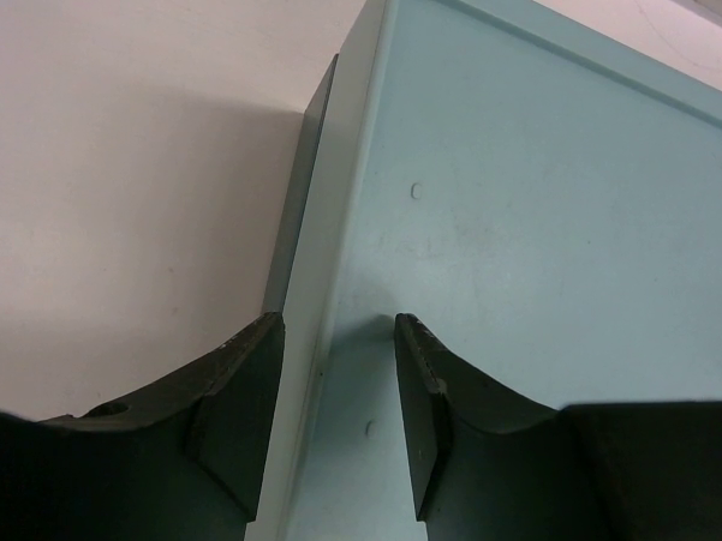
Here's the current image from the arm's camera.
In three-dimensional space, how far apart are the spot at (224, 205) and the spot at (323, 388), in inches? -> 7.5 in
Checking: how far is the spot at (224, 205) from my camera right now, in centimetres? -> 29.8 cm
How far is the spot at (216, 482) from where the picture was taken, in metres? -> 0.078 m
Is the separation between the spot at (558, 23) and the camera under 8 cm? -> No
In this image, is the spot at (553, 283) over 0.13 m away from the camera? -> Yes
